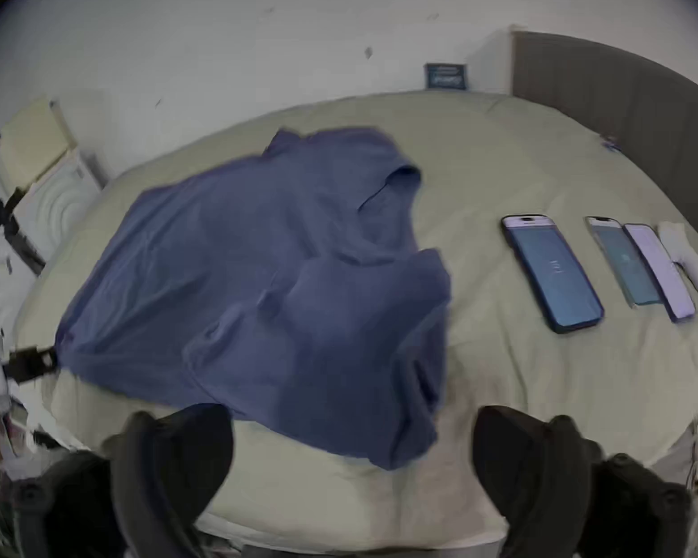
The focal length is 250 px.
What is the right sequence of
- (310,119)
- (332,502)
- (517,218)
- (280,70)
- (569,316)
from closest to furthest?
(332,502), (569,316), (517,218), (310,119), (280,70)

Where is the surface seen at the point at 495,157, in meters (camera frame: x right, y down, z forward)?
(0.214, -0.181, 0.309)

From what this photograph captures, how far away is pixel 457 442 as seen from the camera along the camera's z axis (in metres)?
0.126

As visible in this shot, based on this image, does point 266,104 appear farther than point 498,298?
Yes

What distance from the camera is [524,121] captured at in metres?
0.397

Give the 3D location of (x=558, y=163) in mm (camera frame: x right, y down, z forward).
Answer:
(327, -186, 283)

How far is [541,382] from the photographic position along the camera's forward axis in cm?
13.5

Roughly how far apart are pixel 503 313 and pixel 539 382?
61mm

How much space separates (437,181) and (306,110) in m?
0.554

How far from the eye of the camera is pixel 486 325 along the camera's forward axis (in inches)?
6.71

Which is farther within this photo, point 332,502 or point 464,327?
point 464,327

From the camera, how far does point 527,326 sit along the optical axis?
0.162 meters

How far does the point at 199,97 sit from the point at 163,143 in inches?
13.50

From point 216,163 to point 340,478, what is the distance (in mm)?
589

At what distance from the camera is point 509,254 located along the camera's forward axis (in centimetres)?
20.6

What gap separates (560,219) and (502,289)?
0.144 m

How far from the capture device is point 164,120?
3.011 ft

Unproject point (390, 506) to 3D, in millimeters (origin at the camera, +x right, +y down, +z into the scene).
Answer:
(23, 132, 107)

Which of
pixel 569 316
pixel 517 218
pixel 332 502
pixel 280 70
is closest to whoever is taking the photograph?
pixel 332 502

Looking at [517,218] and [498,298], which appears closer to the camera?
[498,298]

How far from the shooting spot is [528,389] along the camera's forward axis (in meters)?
0.135

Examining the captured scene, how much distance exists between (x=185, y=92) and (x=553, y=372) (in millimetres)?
1496

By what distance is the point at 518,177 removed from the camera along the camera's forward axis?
0.895ft
